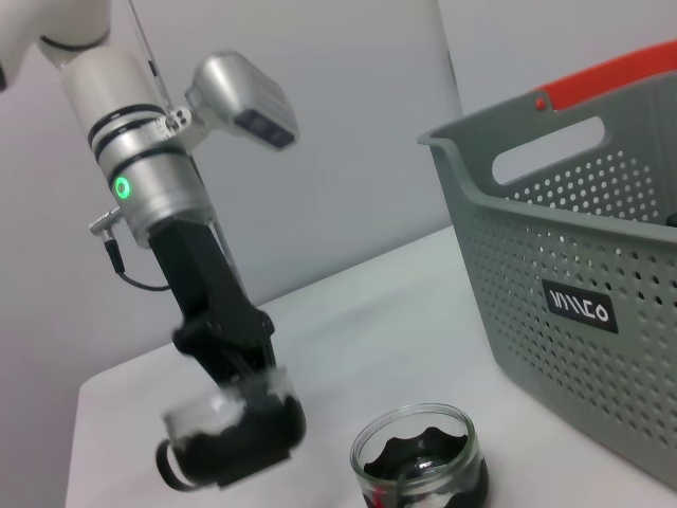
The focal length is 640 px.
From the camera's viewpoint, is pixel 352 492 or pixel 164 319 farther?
pixel 164 319

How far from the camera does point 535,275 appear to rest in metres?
0.382

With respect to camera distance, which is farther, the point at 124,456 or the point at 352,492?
the point at 124,456

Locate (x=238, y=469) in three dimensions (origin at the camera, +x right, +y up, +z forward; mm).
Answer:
(-57, -114, 345)

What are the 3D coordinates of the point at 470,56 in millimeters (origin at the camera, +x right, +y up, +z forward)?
(161, 258, 830)

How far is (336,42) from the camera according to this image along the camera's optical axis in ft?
2.699

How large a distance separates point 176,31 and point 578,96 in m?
0.477

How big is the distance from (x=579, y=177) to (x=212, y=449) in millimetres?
375

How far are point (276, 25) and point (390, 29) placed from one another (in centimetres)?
15.1

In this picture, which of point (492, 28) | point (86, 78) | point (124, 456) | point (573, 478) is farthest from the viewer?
point (492, 28)

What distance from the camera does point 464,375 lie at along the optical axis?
529 mm

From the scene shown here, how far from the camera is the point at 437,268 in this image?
2.526 feet

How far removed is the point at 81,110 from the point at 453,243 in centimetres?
50.5

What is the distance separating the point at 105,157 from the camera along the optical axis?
1.492 feet

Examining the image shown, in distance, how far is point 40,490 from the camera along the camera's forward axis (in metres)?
0.847

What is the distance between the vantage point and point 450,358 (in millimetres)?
560

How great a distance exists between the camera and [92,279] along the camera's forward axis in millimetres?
807

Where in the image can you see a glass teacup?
(227, 429)
